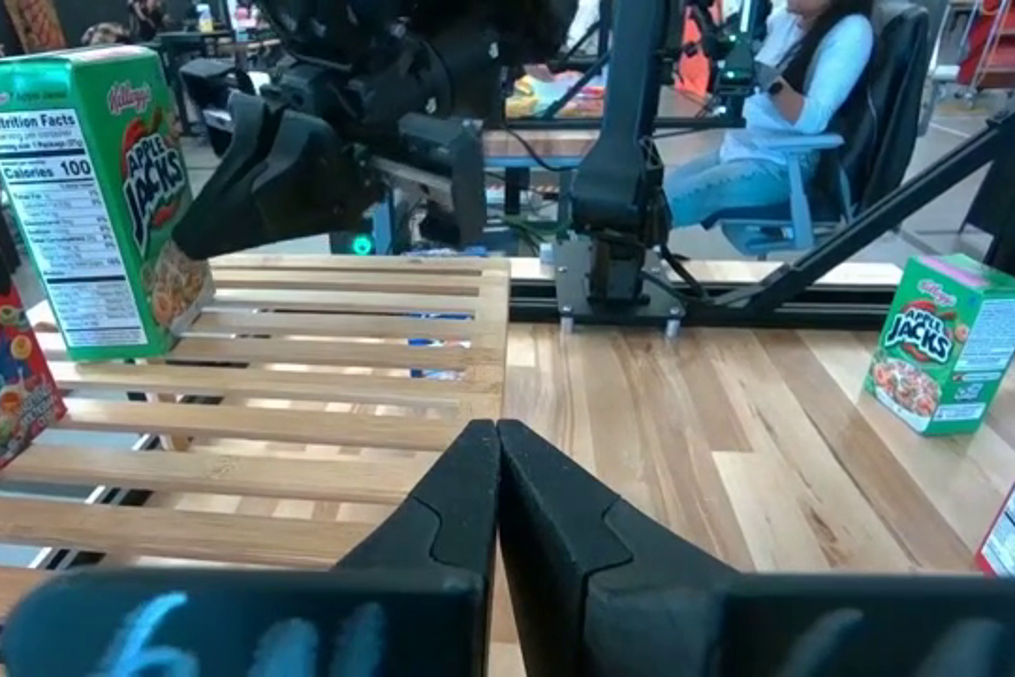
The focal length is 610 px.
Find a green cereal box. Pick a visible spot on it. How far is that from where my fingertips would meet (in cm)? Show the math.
Where the fingertips would meet: at (502, 449), depth ≈ 11.0 cm
Green cereal box: at (961, 311), depth ≈ 42.8 cm
Forward = object depth - fingertip depth = 42.8 - 11.0 = 31.8 cm
Right of the fingertips ≈ 35.6 cm
Down from the fingertips ≈ -4.2 cm
Straight-line distance = √(forward² + right² + down²) = √(31.8² + 35.6² + (-4.2)²) = 47.9 cm
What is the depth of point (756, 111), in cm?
181.7
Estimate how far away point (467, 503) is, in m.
0.07
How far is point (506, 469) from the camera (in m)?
0.09
